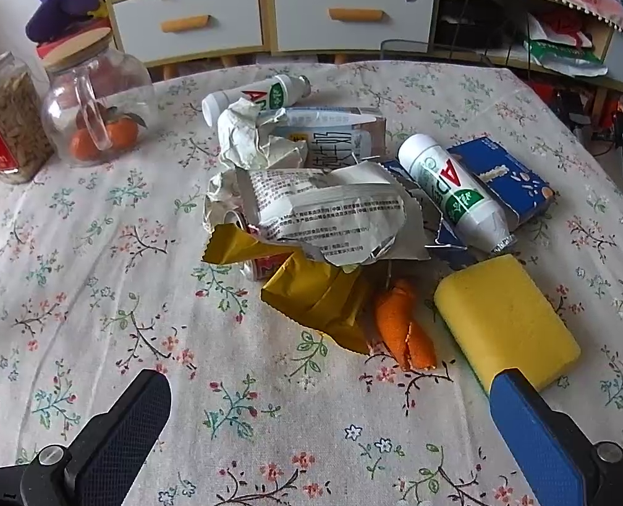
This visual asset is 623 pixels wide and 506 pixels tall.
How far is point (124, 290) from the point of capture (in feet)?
0.833

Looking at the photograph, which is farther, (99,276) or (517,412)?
(99,276)

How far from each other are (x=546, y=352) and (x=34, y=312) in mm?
361

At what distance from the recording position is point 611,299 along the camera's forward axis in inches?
9.01

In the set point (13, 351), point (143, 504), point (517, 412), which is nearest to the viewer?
point (517, 412)

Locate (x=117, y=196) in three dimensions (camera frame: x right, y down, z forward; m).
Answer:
(-0.182, -0.054, 0.321)

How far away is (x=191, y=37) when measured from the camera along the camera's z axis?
0.791 m

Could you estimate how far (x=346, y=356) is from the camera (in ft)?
0.717

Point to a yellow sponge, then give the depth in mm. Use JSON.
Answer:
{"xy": [507, 320], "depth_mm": 195}

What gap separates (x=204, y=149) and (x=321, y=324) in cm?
23.0

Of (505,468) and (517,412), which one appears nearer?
(517,412)

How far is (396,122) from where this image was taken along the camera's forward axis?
37.8cm

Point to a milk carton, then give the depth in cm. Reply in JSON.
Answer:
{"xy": [334, 141], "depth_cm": 30.0}

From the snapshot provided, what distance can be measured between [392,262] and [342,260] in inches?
2.22

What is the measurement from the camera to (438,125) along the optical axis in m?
0.376

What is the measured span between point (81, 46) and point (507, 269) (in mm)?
422

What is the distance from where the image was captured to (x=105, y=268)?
26.7 centimetres

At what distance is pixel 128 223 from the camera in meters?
0.297

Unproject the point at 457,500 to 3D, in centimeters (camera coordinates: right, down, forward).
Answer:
(7.6, 13.2, 16.0)
